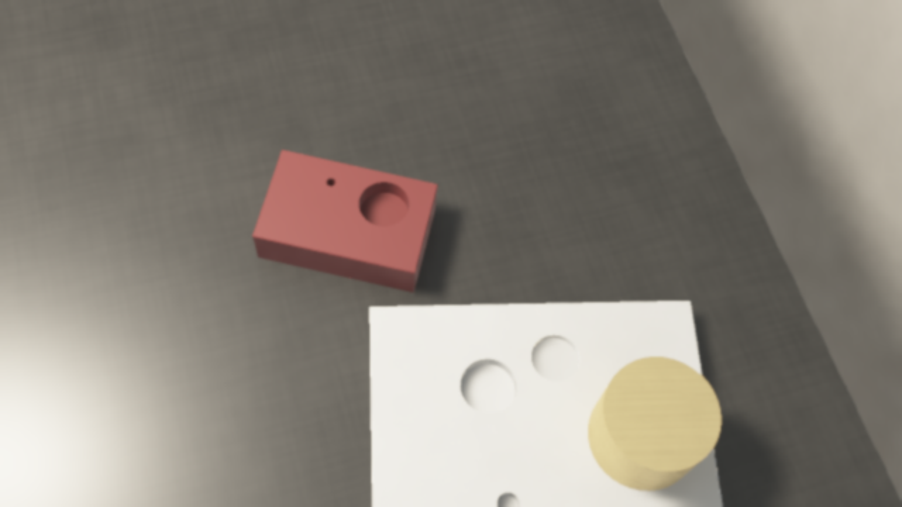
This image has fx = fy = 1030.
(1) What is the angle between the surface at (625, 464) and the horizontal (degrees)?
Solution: 89
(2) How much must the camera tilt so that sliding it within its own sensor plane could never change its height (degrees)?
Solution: 26
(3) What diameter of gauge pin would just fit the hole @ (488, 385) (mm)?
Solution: 29
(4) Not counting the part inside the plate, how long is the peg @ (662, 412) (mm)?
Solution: 40
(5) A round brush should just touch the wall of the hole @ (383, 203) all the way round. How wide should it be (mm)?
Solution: 27
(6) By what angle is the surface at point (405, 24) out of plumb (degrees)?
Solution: 90
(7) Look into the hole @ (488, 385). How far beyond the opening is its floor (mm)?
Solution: 8
